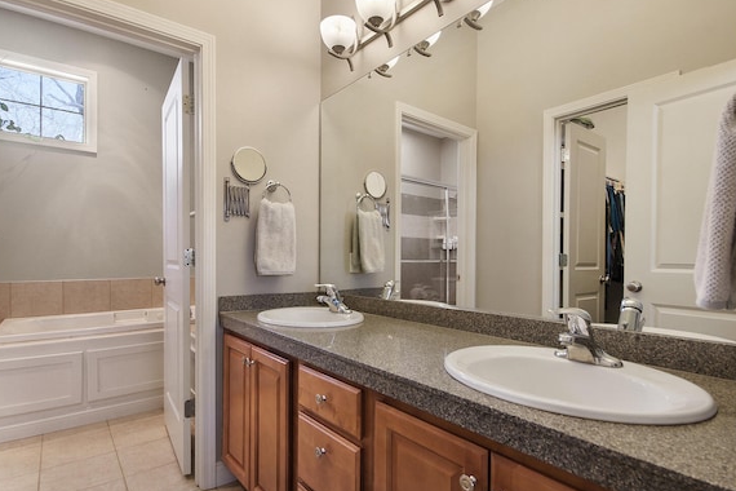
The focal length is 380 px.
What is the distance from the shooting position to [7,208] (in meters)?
2.87

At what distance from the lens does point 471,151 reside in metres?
1.48

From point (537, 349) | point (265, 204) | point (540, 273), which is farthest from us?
point (265, 204)

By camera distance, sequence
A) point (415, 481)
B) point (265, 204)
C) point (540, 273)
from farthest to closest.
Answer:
point (265, 204) > point (540, 273) > point (415, 481)

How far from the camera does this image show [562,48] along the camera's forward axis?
1242 mm

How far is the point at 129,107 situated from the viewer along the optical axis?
341 centimetres

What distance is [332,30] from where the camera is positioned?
6.17 ft

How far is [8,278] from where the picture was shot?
2.85m

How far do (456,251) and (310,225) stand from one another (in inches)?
34.0

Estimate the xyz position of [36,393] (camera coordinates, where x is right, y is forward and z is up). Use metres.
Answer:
(-2.03, 2.24, -0.90)

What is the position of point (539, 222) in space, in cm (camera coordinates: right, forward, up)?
(57, 130, 7)

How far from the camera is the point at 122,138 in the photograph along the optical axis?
132 inches

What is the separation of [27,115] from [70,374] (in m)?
2.12

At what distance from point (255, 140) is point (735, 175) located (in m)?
1.74

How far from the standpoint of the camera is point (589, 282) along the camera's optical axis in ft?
3.77

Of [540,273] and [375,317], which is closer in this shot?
[540,273]

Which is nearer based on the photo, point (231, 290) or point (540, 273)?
point (540, 273)

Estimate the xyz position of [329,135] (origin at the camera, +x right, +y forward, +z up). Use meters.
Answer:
(-0.21, 2.09, 0.60)

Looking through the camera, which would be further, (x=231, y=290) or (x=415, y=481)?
(x=231, y=290)

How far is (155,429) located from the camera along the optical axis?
93.0 inches

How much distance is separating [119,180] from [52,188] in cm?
48

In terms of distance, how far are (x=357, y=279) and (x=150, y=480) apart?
140 centimetres

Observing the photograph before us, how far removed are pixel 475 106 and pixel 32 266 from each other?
347 cm
